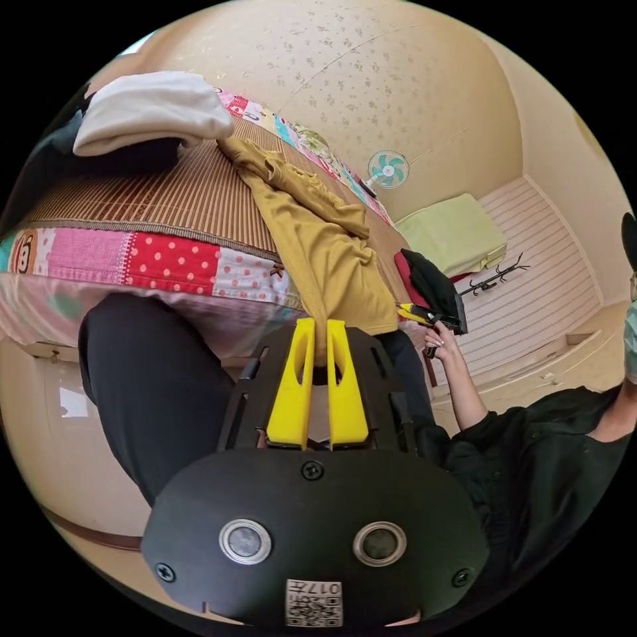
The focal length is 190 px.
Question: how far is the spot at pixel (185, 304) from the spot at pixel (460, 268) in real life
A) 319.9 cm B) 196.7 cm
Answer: A) 319.9 cm

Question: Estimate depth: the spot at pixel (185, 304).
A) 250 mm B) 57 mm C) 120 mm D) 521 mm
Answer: A) 250 mm

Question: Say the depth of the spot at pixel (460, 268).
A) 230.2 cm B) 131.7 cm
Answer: A) 230.2 cm

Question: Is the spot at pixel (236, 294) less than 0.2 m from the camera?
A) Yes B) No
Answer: B) No

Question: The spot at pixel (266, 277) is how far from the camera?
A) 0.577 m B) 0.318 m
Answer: B) 0.318 m

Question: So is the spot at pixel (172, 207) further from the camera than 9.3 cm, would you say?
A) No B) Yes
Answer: B) Yes

